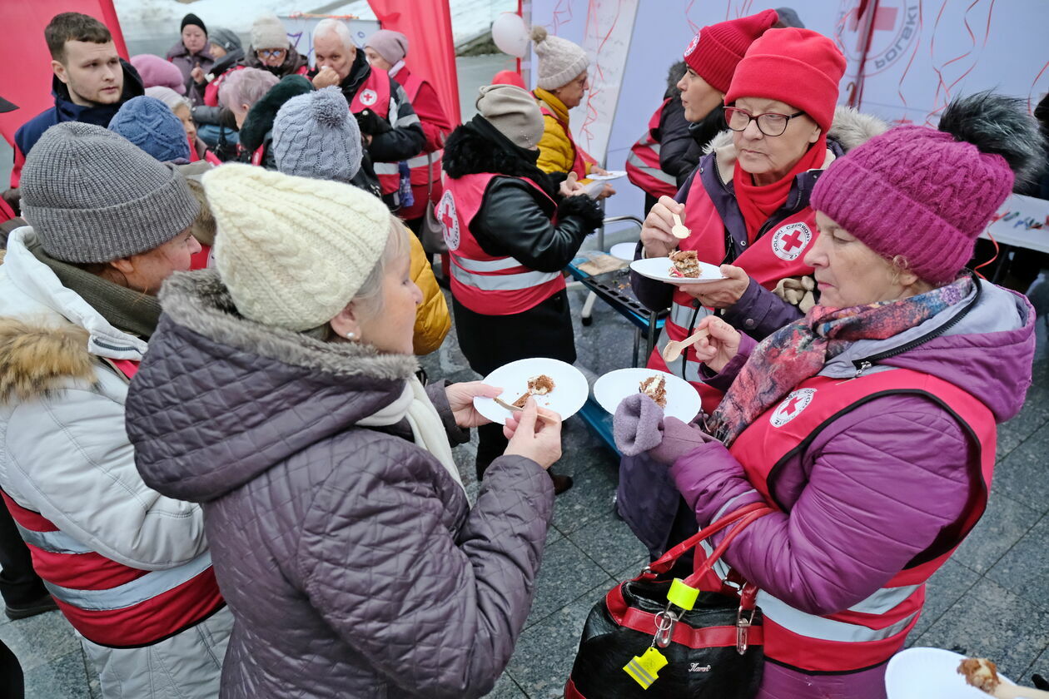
Question: Of the white paper plate near 519,384 and the white scarf near 419,424, which sits deeper in the scene?
Answer: The white paper plate.

Question: Estimate the physical length of the white paper plate near 519,384 from the picture.
Answer: 0.21 m, roughly.

Question: What is the distance between the person holding plate of cake near 738,216 and the white paper plate near 519,384, measured point to point?
Answer: I'd say 0.53 m.

Question: Which one is farther, camera-wise: the eyeglasses near 763,121 or the floral patterned scarf near 816,350?
Answer: the eyeglasses

Question: Please tell me how long the eyeglasses near 763,121 is.
Answer: It measures roughly 0.14 m.

